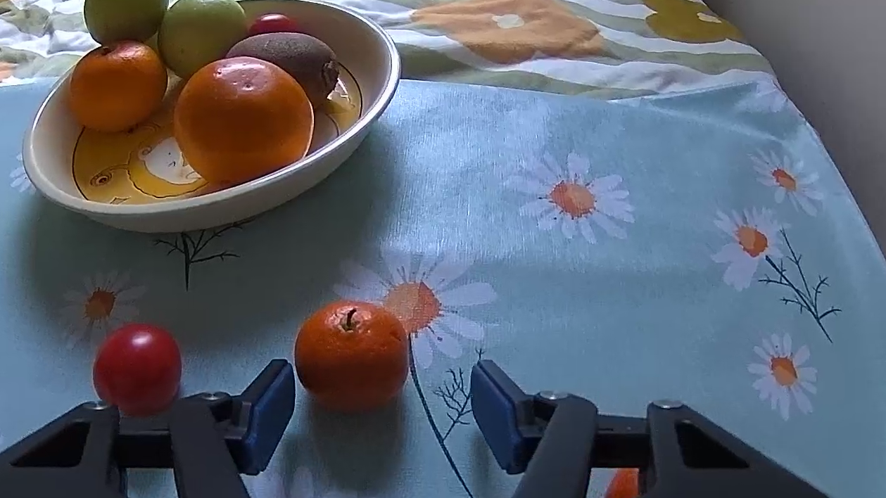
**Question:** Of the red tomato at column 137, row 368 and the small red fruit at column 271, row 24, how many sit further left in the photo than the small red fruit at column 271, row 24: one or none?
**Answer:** one

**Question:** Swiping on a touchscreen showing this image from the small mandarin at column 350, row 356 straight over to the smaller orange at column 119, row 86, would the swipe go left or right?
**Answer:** left

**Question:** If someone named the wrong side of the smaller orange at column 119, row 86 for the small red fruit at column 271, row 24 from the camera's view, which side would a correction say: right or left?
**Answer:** right

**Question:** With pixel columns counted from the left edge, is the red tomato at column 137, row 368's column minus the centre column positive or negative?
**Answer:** negative

